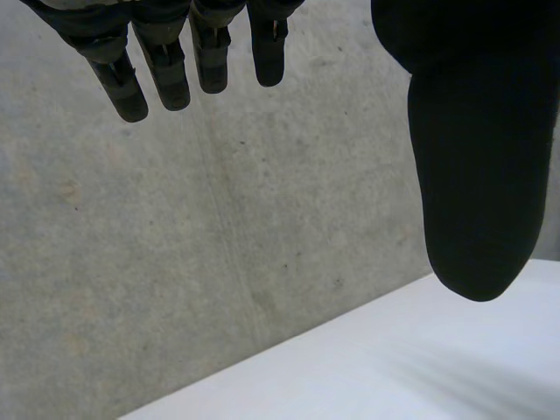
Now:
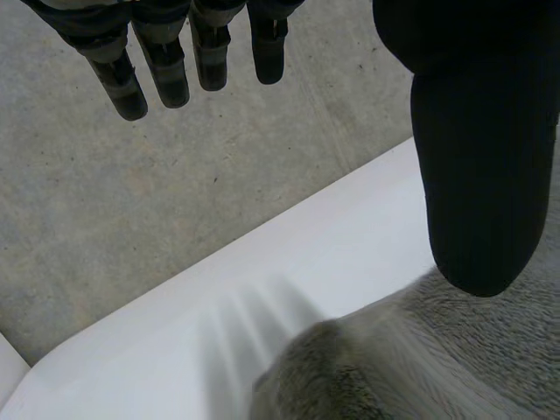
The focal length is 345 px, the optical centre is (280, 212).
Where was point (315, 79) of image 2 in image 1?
[246, 273]
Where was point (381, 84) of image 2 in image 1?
[301, 281]
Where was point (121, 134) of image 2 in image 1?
[72, 304]
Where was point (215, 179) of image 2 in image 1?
[144, 348]
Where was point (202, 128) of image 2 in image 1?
[143, 304]
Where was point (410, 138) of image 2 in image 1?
[318, 327]
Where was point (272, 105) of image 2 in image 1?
[206, 291]
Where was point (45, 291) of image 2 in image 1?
out of view
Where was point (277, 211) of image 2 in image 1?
[193, 379]
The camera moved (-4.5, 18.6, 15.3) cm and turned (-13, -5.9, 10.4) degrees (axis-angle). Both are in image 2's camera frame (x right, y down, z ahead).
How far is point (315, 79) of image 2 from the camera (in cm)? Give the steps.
Same point in image 1: (246, 273)
Lens distortion: small
With the camera's turn undone = (246, 273) rotated by (13, 5.9, -10.4) degrees = (286, 196)
Disparity in y = 196 − 79 = 117 px
Pixels from centre = 196 − 212 = -16 px
Depth = (focal length × move down − pixels from centre × move ahead) ÷ disparity = (345 × 18.6 − (-16) × 15.3) ÷ 117 = (6417 − (-244.8)) ÷ 117 = 6661.8 ÷ 117 = 56.9 cm
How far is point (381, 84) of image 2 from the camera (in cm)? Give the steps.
Same point in image 1: (301, 281)
Lens distortion: small
With the camera's turn undone = (301, 281) rotated by (13, 5.9, -10.4) degrees = (341, 194)
Disparity in y = 194 − 84 = 110 px
Pixels from centre = 194 − 212 = -18 px
Depth = (focal length × move down − pixels from centre × move ahead) ÷ disparity = (345 × 18.6 − (-18) × 15.3) ÷ 110 = (6417 − (-275.4)) ÷ 110 = 6692.4 ÷ 110 = 60.8 cm
